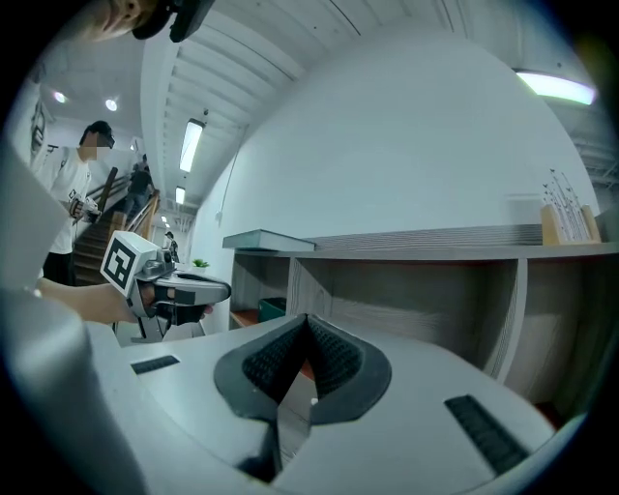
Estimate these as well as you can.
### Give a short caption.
Gripper facing an open shelf unit

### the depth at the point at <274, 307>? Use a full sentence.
In camera coordinates, the point at <274, 307> has a depth of 0.352m.

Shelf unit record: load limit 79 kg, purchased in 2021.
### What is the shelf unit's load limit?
79 kg

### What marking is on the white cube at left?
A black-and-white square marker pattern

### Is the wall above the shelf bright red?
No, the wall above the shelf is white.

